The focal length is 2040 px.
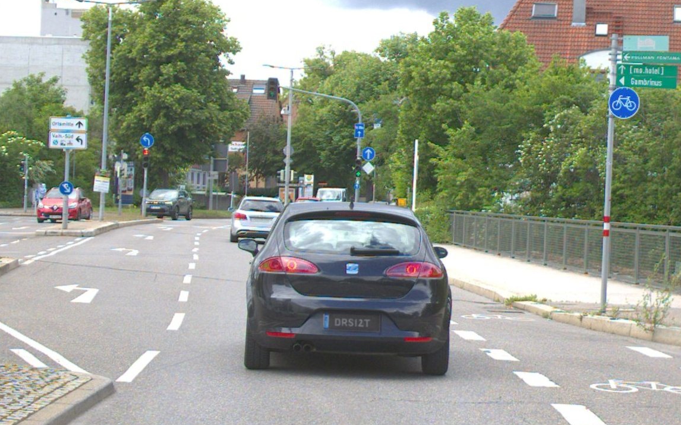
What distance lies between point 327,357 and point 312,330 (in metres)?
0.32

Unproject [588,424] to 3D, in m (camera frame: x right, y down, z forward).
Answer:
(1.69, 1.44, 13.87)

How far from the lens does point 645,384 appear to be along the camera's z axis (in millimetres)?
17376

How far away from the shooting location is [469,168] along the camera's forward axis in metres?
65.6

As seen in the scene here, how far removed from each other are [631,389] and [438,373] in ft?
5.84

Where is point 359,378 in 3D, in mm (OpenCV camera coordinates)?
(151, 1360, 16701)

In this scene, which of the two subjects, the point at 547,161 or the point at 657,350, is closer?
the point at 657,350

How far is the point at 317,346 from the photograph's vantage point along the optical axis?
16645 mm

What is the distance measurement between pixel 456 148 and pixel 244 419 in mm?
52477

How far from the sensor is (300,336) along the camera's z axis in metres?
16.1

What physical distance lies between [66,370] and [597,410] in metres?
4.34

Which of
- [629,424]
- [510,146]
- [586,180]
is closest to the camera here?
[629,424]

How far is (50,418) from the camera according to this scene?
12400 millimetres

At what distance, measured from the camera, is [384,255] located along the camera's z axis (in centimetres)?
1621

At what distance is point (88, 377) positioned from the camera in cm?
1512

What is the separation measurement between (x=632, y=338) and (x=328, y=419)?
36.0 ft

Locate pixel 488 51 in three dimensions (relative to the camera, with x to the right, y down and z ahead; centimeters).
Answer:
(503, -546, 6945)

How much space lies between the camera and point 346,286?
16055mm

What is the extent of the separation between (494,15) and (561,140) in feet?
30.2

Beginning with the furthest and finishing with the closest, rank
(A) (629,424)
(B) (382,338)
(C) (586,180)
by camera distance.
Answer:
(C) (586,180), (B) (382,338), (A) (629,424)

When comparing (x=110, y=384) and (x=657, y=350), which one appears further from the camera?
(x=657, y=350)

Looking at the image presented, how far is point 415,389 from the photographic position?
630 inches

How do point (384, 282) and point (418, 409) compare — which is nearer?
point (418, 409)
